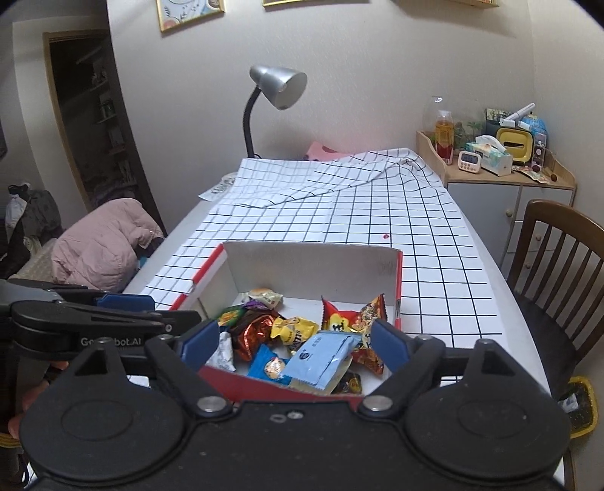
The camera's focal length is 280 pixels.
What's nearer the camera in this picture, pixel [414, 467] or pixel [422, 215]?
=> pixel [414, 467]
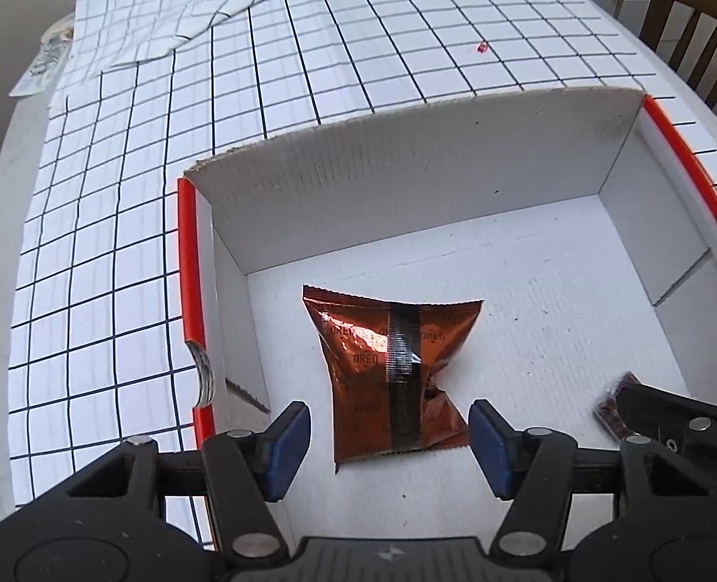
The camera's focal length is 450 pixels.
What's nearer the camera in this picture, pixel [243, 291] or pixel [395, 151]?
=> pixel [395, 151]
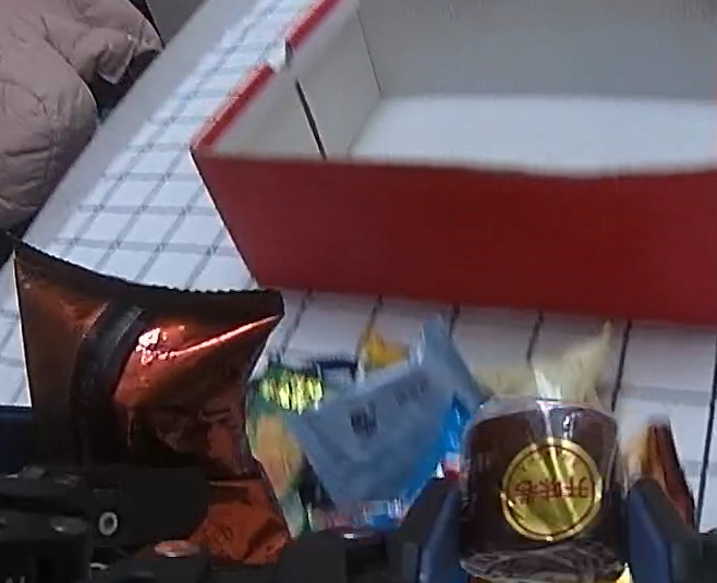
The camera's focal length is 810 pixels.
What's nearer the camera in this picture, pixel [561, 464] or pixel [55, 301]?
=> pixel [561, 464]
